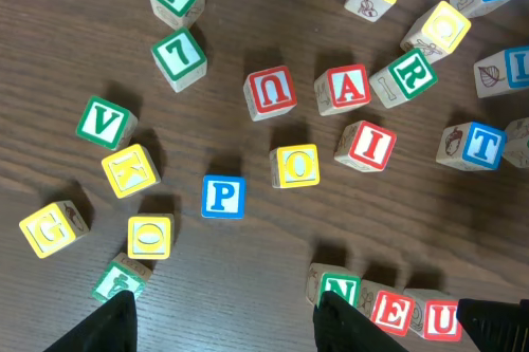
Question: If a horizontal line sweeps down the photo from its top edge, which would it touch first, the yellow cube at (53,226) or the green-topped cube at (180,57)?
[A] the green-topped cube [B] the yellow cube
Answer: [A]

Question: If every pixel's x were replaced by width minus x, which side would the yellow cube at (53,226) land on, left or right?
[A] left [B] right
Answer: [B]

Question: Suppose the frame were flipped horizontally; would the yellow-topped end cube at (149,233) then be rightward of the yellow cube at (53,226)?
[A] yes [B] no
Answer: [B]

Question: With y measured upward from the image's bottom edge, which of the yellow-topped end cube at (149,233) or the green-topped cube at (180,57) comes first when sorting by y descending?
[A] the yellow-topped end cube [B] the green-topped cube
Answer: [B]

